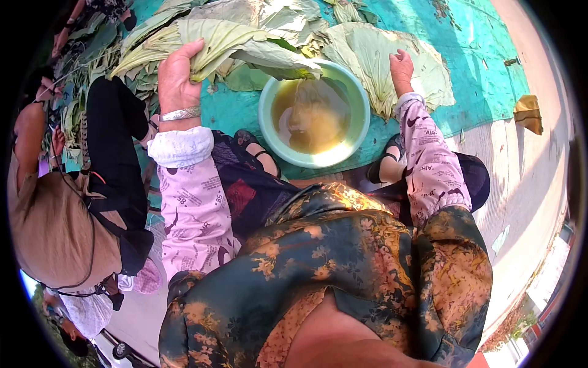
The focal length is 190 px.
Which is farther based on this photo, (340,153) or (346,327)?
(340,153)

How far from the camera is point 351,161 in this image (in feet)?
2.15

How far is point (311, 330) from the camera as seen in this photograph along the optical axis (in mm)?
148

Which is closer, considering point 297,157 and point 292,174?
point 297,157

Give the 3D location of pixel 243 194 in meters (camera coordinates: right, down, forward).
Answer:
(-0.092, 0.020, 0.329)

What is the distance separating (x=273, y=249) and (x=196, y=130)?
17.9cm

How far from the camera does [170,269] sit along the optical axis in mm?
209

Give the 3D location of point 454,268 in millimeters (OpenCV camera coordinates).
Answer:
(149, 80, 113)

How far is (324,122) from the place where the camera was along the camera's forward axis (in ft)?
2.02

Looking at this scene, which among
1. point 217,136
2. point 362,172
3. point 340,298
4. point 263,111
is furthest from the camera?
point 362,172

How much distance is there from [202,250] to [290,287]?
13.4 centimetres

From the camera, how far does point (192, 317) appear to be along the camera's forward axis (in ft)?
0.44

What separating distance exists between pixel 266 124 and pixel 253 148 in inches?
3.62

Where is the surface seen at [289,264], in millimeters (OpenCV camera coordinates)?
(-7, 106, 227)

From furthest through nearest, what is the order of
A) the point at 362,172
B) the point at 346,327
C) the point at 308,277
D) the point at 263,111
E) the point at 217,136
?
1. the point at 362,172
2. the point at 263,111
3. the point at 217,136
4. the point at 308,277
5. the point at 346,327

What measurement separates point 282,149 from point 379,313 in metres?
0.52

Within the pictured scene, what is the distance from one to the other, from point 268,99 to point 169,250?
507mm

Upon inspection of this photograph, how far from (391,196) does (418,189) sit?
0.11 m

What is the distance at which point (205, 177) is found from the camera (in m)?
0.24

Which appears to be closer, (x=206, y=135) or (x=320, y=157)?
(x=206, y=135)

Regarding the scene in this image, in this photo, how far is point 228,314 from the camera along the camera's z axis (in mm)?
167

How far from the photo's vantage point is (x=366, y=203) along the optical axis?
344 millimetres

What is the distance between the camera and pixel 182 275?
0.20m
